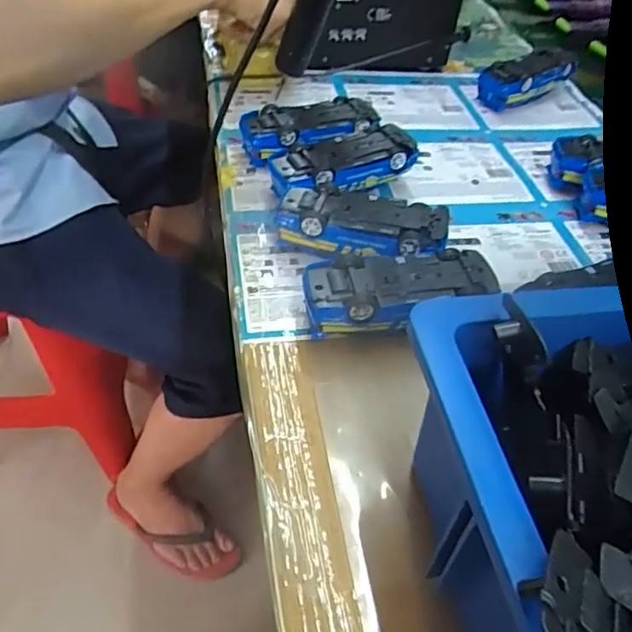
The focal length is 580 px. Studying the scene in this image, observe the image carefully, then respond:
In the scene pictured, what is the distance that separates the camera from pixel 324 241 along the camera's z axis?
437 millimetres

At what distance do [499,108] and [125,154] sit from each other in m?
0.59

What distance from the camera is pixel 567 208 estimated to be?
1.780 feet

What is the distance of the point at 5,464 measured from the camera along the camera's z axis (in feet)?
3.48

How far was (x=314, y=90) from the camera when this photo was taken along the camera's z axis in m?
0.69

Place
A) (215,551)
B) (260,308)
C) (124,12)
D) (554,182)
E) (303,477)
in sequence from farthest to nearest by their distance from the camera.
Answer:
(215,551) > (554,182) > (124,12) > (260,308) > (303,477)

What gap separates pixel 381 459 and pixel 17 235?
53.0 cm

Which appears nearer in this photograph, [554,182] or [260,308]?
[260,308]

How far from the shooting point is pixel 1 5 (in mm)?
457

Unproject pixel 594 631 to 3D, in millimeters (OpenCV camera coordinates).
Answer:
(82, 92, 171)

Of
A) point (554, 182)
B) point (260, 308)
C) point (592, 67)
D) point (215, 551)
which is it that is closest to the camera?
point (260, 308)

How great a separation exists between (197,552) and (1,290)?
0.55 m

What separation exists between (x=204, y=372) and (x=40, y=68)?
37.7cm

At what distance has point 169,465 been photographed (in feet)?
3.00

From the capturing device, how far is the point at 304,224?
434 millimetres

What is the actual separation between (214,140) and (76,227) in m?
0.24

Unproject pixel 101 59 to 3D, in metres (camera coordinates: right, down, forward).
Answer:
(-0.184, -0.221, 0.502)

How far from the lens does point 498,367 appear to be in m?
0.29

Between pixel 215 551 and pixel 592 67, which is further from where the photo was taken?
pixel 215 551

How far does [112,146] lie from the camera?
925 mm

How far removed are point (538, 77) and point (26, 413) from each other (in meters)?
0.87

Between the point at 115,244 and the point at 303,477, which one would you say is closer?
the point at 303,477

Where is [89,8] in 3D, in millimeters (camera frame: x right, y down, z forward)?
(-191, -259, 490)
